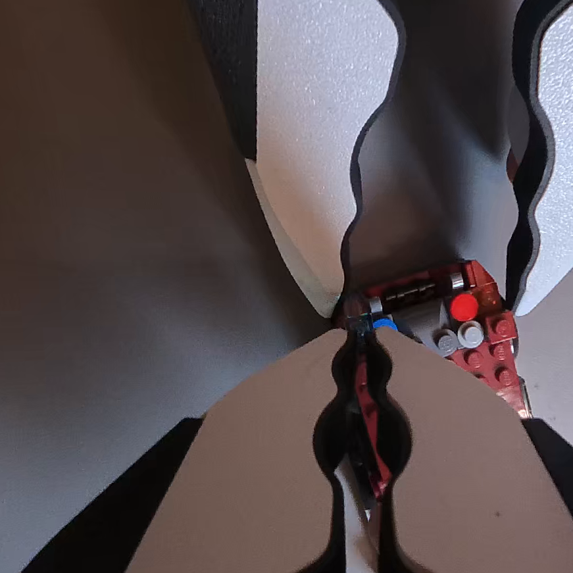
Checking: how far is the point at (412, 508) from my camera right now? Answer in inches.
2.8 inches, roughly.
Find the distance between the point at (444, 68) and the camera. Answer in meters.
Around 0.173 meters.
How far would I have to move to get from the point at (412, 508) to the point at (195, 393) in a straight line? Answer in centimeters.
Roughly 11.6 centimeters.
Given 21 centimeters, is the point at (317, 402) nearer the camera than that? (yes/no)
yes
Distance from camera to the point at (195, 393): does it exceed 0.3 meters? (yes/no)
no
